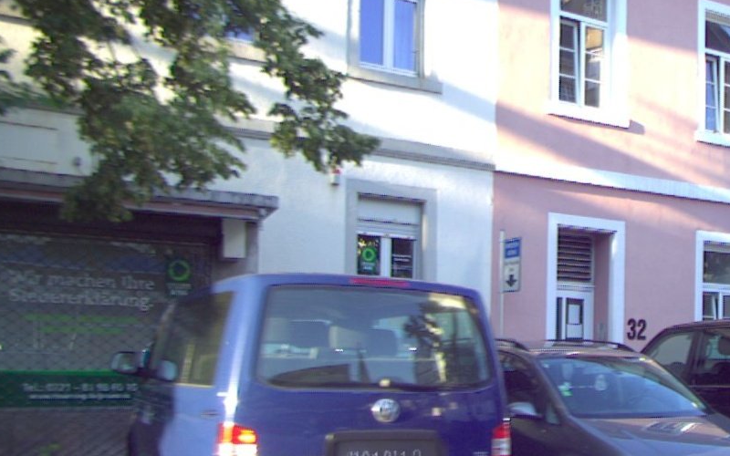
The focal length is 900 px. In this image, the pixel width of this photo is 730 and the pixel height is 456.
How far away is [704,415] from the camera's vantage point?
6665 mm

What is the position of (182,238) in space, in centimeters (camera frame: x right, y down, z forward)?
(-221, 16, 1183)

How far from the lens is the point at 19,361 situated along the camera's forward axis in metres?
11.1

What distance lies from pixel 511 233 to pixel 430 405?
25.2 feet

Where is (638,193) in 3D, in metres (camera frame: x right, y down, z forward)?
(4.47, -0.58, 14.40)

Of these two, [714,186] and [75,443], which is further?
[714,186]

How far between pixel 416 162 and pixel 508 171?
1496 mm

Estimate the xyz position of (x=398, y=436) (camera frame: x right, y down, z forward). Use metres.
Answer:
(0.19, 1.12, 5.00)

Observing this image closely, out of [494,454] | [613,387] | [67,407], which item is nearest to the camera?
[494,454]

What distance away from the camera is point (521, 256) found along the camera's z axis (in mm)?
13509

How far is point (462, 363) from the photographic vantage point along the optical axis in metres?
5.39

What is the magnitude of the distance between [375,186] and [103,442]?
4744mm

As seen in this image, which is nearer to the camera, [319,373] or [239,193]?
[319,373]

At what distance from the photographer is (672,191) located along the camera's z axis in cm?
1464

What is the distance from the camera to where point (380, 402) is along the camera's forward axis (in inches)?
197

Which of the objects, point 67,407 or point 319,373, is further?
point 67,407

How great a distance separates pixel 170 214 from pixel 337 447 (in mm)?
7114

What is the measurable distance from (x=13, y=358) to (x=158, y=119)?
19.5 ft

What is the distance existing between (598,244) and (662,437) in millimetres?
8642

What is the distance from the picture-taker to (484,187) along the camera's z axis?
13.4 meters

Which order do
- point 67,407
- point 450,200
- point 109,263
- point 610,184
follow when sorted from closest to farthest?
point 67,407, point 109,263, point 450,200, point 610,184

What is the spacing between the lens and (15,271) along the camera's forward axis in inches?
441

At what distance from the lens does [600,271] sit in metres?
14.3
